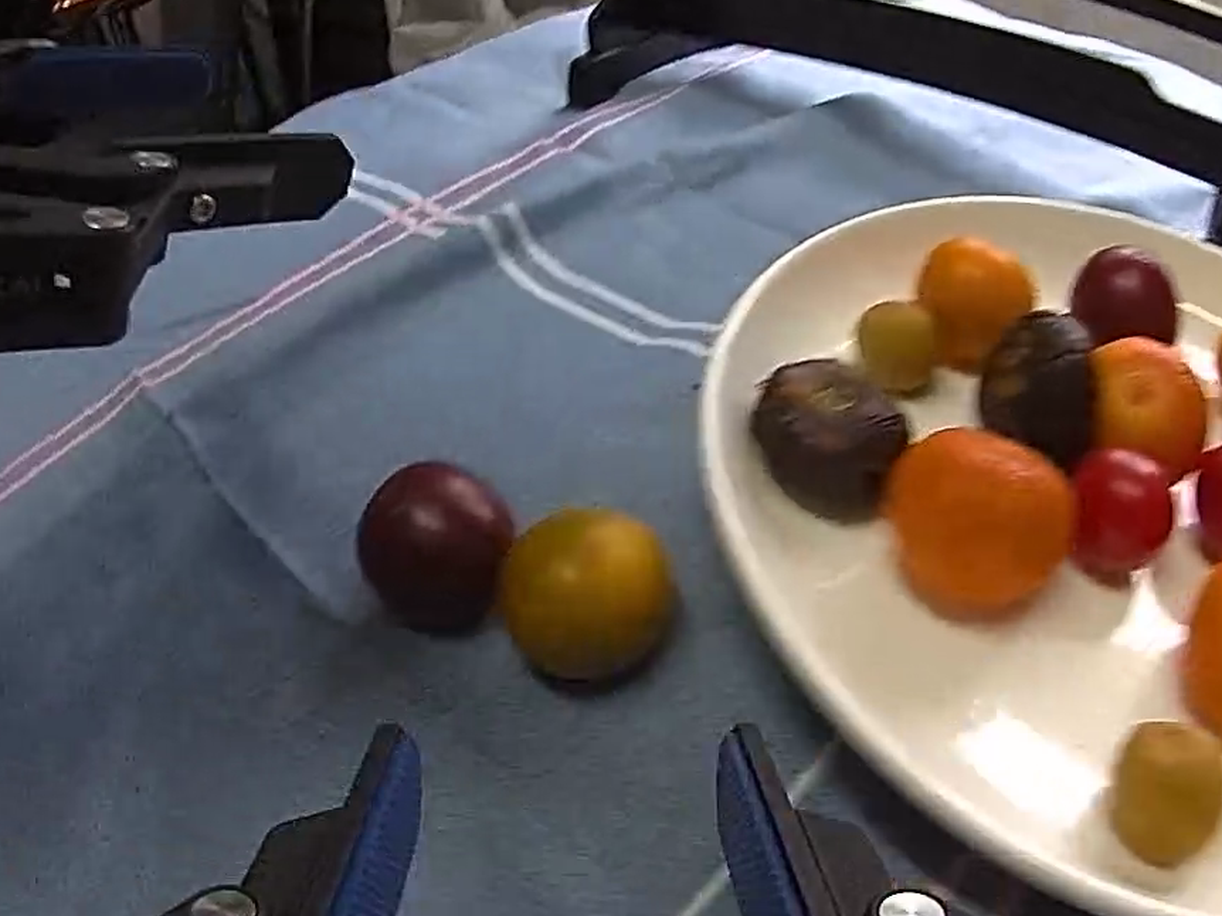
<question>Were the red cherry tomato at (1120,487) and the yellow-green fruit at (584,594) swapped, would the camera then see the red cherry tomato at (1120,487) to the right or left of the yellow-green fruit at (584,594)?
A: left B: right</question>
<answer>A</answer>
<question>Select true or false: the red cherry tomato at (1120,487) is to the right of the yellow-green fruit at (584,594).
A: false B: true</question>
<answer>B</answer>
